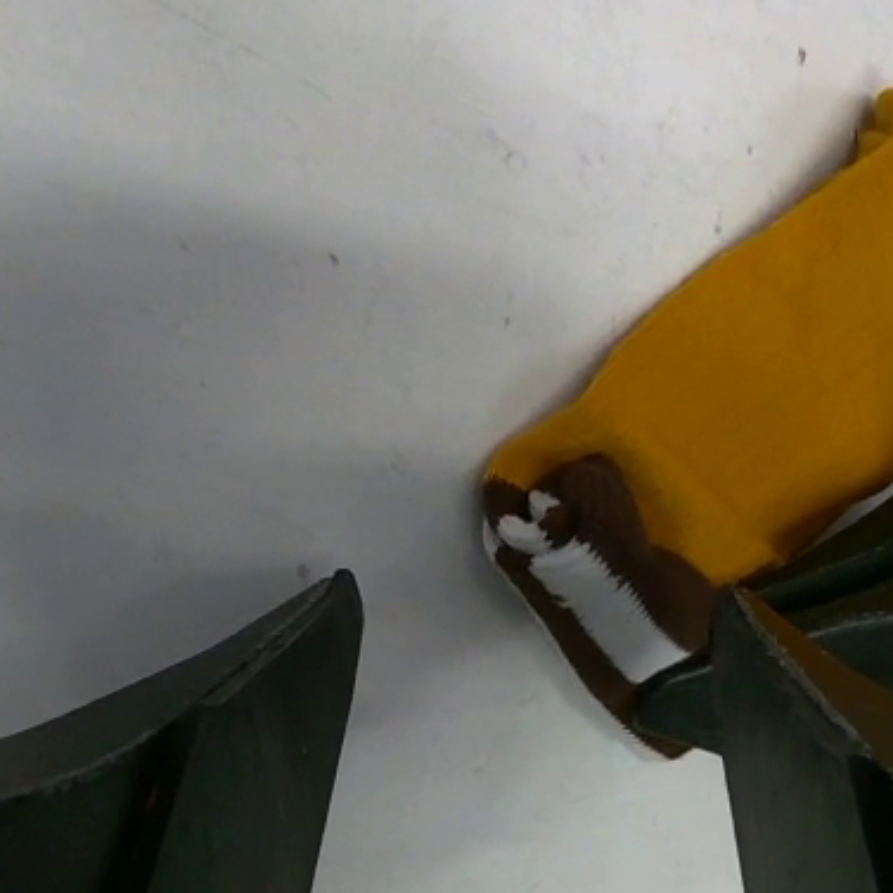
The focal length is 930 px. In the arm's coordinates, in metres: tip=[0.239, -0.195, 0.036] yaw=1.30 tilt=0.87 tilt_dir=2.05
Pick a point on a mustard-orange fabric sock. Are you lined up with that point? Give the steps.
Mustard-orange fabric sock: pixel (844, 339)
Spot straight below the gripper: (438, 552)
Gap right in the picture ~ 0.106 m
Gap up in the picture ~ 0.028 m
Picture right, in the arm's axes = (cos(yaw), sin(yaw)) = (cos(1.30), sin(1.30)) = (0.267, 0.964)
Picture up, in the arm's axes = (-sin(yaw), cos(yaw)) = (-0.964, 0.267)
Move = gap right * picture right + gap up * picture up = 0.106 * (0.267, 0.964) + 0.028 * (-0.964, 0.267) = (0.001, 0.110) m
Target = tip + move = (0.239, -0.195) + (0.001, 0.110) = (0.240, -0.085) m
Distance to move = sqrt(0.001**2 + 0.110**2) = 0.110 m
Lined up (within 0.02 m)? 0.110 >= 0.02, so no
